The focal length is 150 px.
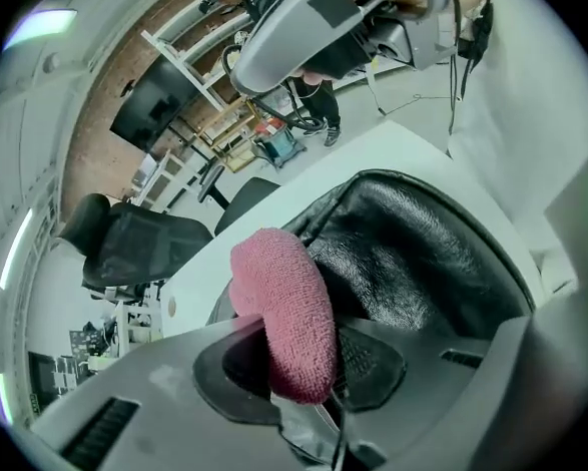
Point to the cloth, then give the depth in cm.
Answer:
(285,313), 7.1 cm

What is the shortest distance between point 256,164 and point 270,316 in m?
1.894

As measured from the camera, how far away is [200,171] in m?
2.323

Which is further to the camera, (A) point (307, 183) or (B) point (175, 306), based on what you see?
(B) point (175, 306)

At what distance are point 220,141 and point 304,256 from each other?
1978 millimetres

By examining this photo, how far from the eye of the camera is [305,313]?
0.229ft

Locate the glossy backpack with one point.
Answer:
(421, 253)

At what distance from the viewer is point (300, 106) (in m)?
1.681

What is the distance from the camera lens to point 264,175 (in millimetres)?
1547

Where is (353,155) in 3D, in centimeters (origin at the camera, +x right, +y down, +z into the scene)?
(10.7, -14.5, 24.8)

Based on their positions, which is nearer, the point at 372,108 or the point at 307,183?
the point at 307,183

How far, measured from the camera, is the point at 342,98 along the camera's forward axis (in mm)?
1599

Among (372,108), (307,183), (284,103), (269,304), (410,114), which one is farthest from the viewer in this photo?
(284,103)

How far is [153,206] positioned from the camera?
241.4 cm

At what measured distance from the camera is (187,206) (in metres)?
2.176

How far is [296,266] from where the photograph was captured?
0.082 meters

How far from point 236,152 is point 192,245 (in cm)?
160.9

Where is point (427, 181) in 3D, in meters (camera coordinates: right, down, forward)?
(0.199, -0.081, 0.177)

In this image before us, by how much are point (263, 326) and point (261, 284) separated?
0.024 metres
